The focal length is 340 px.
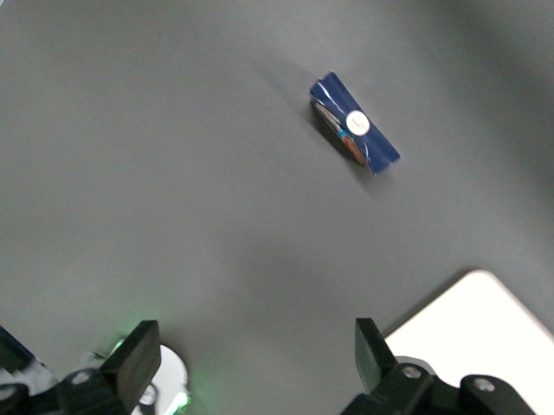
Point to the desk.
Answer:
[173, 173]

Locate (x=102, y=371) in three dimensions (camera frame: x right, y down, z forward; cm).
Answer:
(-6.0, 5.4, 11.2)

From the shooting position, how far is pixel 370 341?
0.412 feet

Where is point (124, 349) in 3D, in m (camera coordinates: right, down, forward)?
(-0.057, 0.051, 0.123)

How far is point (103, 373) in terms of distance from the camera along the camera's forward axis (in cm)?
11.2

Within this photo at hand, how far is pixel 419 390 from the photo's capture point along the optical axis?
0.312ft

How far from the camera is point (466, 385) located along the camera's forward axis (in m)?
0.10

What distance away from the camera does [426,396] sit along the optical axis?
0.313ft

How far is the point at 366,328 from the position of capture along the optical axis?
5.32 inches

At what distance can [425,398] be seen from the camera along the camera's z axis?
9.5 centimetres

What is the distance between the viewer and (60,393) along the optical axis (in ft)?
0.32

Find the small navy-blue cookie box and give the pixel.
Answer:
[353, 122]
